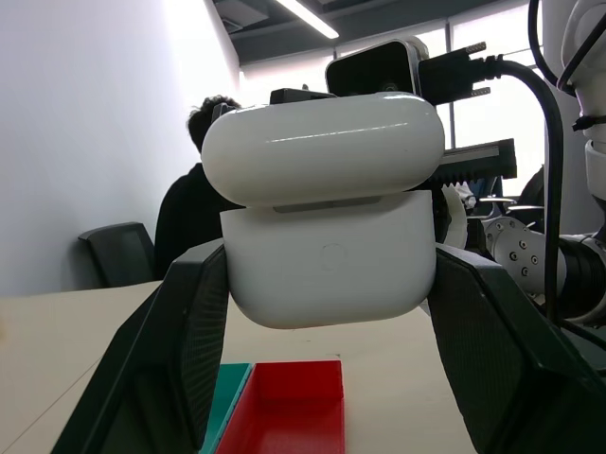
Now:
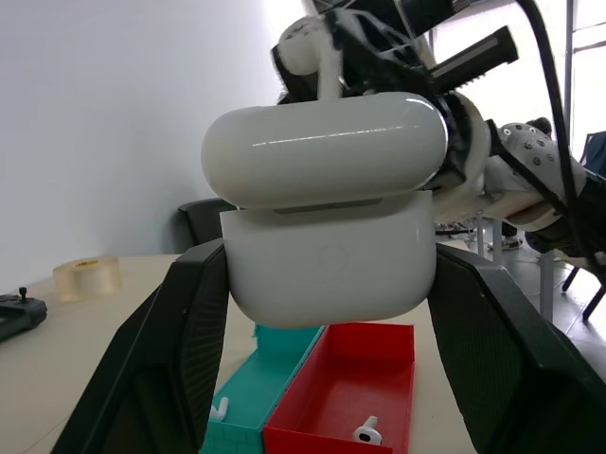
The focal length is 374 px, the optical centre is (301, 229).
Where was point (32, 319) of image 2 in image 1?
out of view
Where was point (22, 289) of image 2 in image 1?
out of view
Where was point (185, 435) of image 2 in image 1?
on the gripper
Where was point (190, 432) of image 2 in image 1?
on the gripper
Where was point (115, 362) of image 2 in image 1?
on the gripper
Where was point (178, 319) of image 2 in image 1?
on the gripper
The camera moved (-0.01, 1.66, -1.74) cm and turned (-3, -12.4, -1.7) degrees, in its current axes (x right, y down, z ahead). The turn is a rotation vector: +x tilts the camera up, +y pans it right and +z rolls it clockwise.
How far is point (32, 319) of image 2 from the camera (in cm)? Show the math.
Match in image 1: out of view, so can't triangulate
Estimated depth ~ 53.6 cm
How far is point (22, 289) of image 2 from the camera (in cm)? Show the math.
Match in image 1: out of view, so can't triangulate
Estimated depth ~ 57.0 cm
